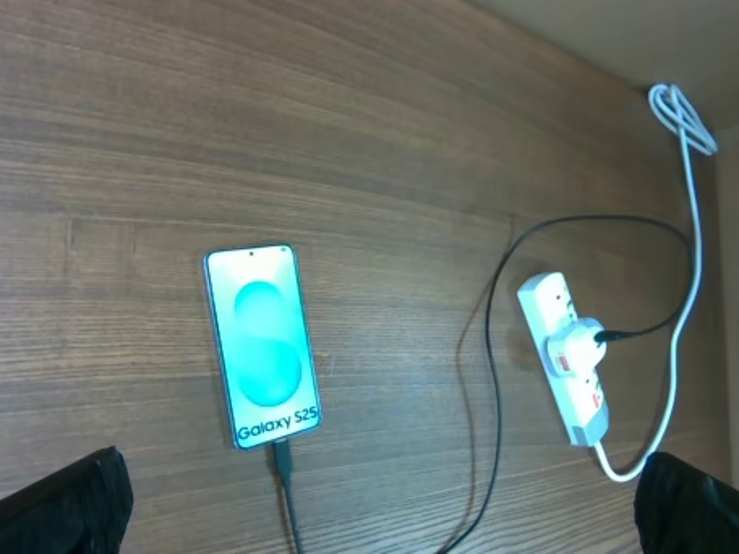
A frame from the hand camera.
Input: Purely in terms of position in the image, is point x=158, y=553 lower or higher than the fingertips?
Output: Lower
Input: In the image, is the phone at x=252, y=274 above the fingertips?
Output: Yes
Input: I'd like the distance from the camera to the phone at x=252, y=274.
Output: 38.4 cm
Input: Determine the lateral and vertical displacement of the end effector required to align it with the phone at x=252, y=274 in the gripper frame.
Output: Left: 10.2 cm / down: 8.5 cm
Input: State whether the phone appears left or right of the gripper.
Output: Left
